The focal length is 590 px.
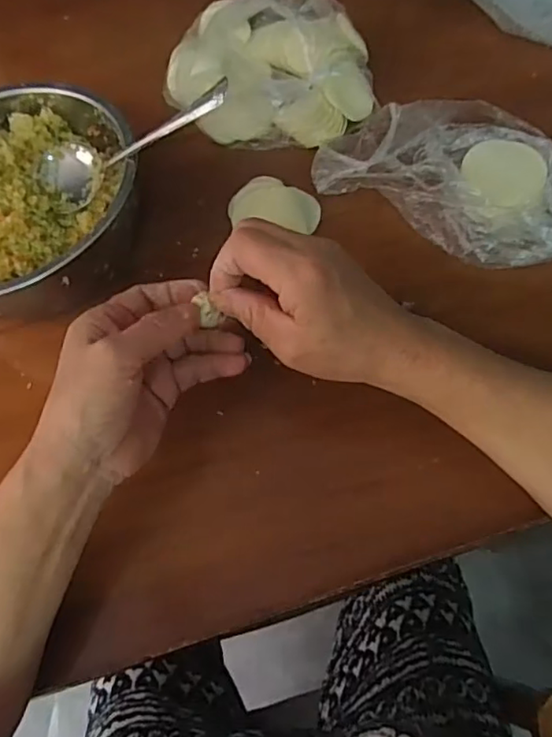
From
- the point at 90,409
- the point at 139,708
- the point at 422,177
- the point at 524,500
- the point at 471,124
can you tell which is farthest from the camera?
the point at 139,708

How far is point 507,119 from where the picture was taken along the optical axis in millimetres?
447

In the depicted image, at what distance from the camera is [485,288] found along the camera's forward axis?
0.409m

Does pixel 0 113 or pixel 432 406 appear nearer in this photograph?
pixel 432 406

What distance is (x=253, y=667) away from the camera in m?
1.128

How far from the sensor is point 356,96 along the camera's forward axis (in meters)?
0.486

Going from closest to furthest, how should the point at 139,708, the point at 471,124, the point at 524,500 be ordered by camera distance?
the point at 524,500, the point at 471,124, the point at 139,708

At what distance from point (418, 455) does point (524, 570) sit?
844mm

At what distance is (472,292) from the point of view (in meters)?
0.410

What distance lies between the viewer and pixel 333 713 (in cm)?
57.6

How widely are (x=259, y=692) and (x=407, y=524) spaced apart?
914 mm

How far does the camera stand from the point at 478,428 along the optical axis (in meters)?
0.323

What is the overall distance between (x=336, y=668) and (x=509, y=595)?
0.621 metres

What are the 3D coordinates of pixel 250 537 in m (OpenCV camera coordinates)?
(-0.015, 0.101, 0.361)

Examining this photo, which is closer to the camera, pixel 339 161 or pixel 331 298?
pixel 331 298

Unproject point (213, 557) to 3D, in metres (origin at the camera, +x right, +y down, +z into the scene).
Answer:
(-0.037, 0.112, 0.357)

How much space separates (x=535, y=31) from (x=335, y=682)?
0.625m

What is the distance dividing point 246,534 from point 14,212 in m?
0.265

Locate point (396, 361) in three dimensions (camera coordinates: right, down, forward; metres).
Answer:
(0.066, -0.004, 0.322)

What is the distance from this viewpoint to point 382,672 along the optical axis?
56.0 cm

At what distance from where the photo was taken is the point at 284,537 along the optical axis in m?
0.362

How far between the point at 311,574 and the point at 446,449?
0.364 feet
